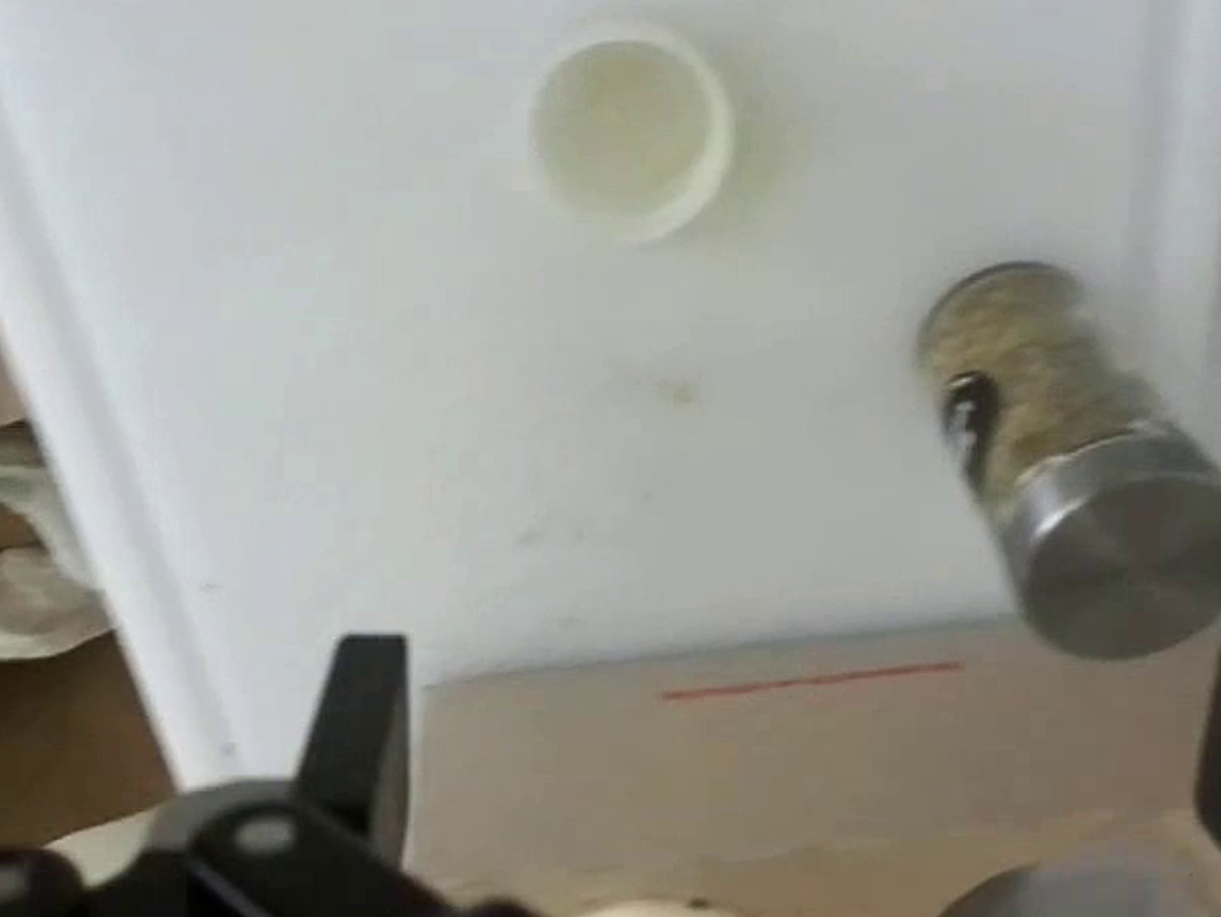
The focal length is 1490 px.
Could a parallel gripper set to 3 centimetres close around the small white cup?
No.
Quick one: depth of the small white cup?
Approx. 32.4 centimetres.
